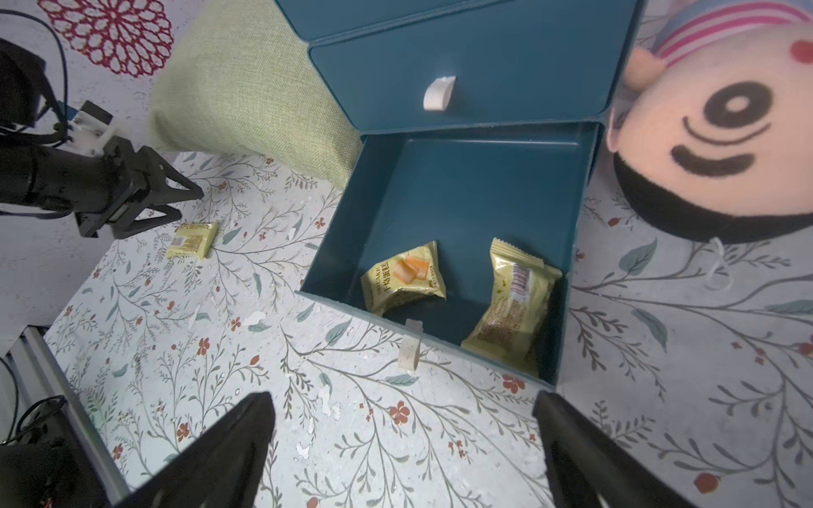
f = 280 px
Centering the claw on the pulled-out bottom drawer @ x=444, y=188 means moving it 3.9 cm to the right and 1.1 cm up.
The lateral move that lines the hand up with the plush toy @ x=722, y=131 is 15.8 cm to the right.
The distance from the camera to the pulled-out bottom drawer @ x=444, y=188 comes out to 28.4 cm.
Along the tool axis, the plush toy @ x=722, y=131 sits beyond the tool tip by 9.0 cm.
